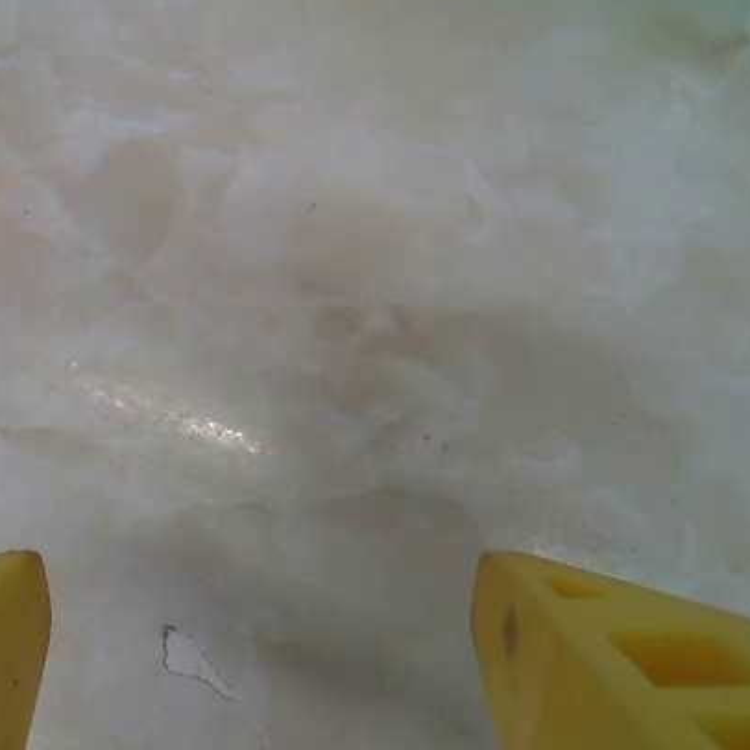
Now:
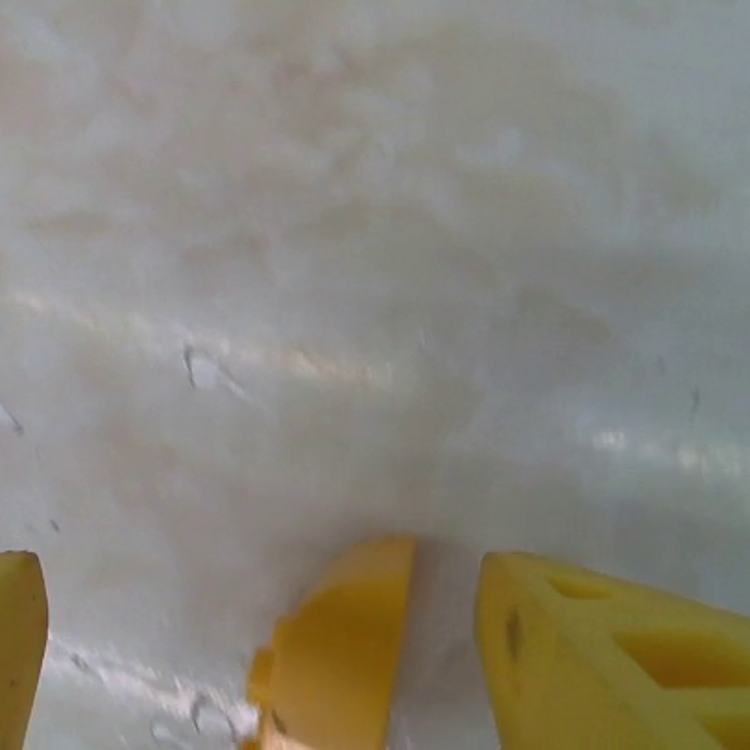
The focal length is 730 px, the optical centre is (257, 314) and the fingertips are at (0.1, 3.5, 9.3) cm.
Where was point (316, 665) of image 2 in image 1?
out of view
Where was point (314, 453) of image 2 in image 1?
out of view
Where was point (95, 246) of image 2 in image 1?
[72, 476]
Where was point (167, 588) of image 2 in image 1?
out of view
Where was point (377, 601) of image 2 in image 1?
out of view
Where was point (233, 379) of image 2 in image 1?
[217, 672]
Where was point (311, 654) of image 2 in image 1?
out of view
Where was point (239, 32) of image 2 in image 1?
[284, 260]
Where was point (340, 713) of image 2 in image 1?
out of view
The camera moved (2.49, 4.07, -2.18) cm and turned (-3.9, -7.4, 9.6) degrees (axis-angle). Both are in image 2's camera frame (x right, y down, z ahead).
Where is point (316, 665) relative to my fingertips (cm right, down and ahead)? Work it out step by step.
In image 1: out of view, so can't triangulate
Depth: about 12.2 cm
Right of the camera = (x - centre x) * depth / focal length = (316 - 257) * 12.2 / 730 = 1.0 cm
Down from the camera = (y - centre y) * depth / focal length = (665 - 314) * 12.2 / 730 = 5.9 cm
From the fingertips = (right, down, depth) - fingertips = (1.0, 5.9, 12.2) - (0.1, 3.5, 9.3) = (0.9, 2.4, 2.9) cm
If I closed now, would that point be between the fingertips? no
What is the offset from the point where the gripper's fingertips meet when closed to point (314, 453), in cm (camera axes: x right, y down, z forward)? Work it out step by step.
In image 1: out of view, so can't triangulate
Depth: about 14.9 cm
Right of the camera = (x - centre x) * depth / focal length = (314 - 257) * 14.9 / 730 = 1.2 cm
Down from the camera = (y - centre y) * depth / focal length = (453 - 314) * 14.9 / 730 = 2.8 cm
From the fingertips = (right, down, depth) - fingertips = (1.2, 2.8, 14.9) - (0.1, 3.5, 9.3) = (1.1, -0.7, 5.6) cm
If I closed now, would that point be between the fingertips? no
